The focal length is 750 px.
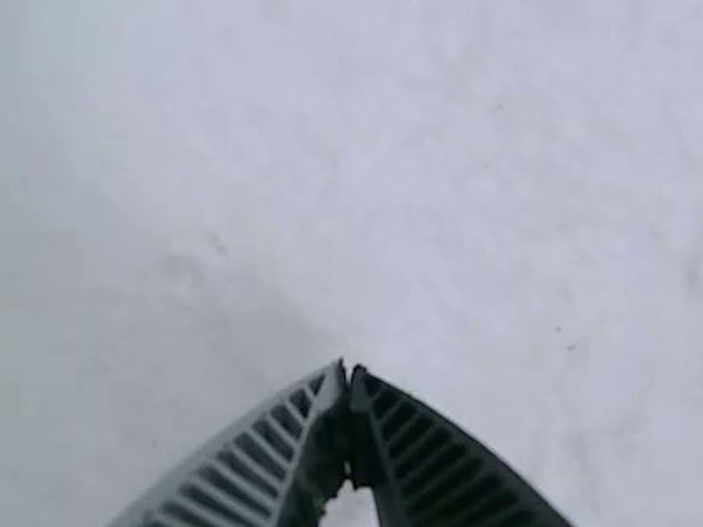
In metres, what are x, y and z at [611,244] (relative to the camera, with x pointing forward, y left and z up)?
(0.125, -0.044, 0.003)

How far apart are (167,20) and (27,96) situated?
0.029 m

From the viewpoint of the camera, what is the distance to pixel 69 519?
14.2 cm

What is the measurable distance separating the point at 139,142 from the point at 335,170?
0.116 ft

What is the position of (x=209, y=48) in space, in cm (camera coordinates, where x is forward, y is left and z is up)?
(13.1, 2.5, 3.7)

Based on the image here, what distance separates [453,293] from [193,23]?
0.214 feet

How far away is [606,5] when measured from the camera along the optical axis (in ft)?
0.401

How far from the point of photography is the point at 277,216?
13.2cm

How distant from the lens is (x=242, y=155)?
13.2 cm

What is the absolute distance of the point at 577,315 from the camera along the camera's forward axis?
127 mm

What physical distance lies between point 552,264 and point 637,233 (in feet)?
0.049

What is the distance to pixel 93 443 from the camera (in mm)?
140

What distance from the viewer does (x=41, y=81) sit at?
13.5 centimetres

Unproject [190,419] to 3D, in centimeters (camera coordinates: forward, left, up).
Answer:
(13.7, 2.9, -2.8)

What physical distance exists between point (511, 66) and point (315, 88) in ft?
0.110

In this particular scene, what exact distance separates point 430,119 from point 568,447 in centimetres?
6.1

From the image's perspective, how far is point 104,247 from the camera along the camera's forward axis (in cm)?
13.6

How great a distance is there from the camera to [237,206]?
0.132 m
